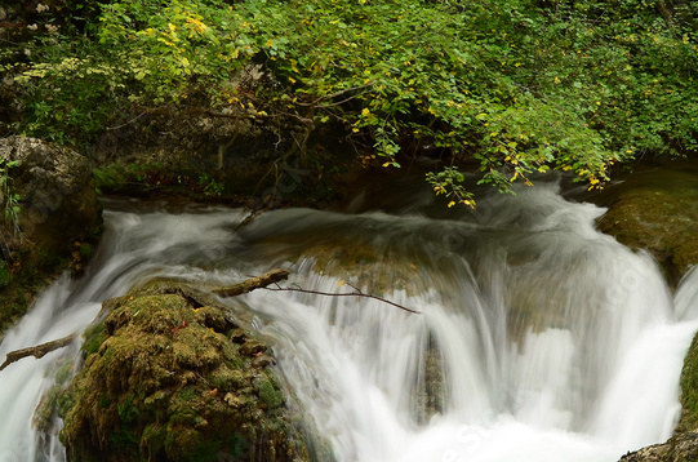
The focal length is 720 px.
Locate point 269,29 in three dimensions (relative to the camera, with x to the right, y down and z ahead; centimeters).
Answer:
(-71, -180, 647)

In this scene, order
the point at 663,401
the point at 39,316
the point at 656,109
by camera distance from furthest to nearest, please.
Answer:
1. the point at 656,109
2. the point at 39,316
3. the point at 663,401

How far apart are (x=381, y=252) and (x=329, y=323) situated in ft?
3.85

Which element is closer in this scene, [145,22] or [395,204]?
[145,22]

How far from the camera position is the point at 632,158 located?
28.8ft

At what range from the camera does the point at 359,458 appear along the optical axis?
5.87 m

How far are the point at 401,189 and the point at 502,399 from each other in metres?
4.16

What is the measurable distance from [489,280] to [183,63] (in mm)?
3698

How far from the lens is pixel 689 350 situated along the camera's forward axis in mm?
6060

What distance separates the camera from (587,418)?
616cm

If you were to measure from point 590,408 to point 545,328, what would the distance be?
2.98 ft

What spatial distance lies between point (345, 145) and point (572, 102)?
11.9 ft

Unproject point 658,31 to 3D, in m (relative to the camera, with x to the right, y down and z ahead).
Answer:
(3.90, -2.51, 9.08)

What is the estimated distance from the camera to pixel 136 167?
31.6 ft

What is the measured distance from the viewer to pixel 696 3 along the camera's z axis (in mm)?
9623

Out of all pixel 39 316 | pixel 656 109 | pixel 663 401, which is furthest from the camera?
pixel 656 109

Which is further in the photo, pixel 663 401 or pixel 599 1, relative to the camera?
pixel 599 1

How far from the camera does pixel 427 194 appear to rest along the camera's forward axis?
974 centimetres

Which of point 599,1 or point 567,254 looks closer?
point 567,254

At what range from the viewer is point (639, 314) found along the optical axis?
690 cm

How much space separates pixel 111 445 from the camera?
5.51 m

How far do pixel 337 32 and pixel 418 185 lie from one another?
3896 millimetres

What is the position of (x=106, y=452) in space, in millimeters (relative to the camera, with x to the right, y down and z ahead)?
(-1854, 1692, 5557)
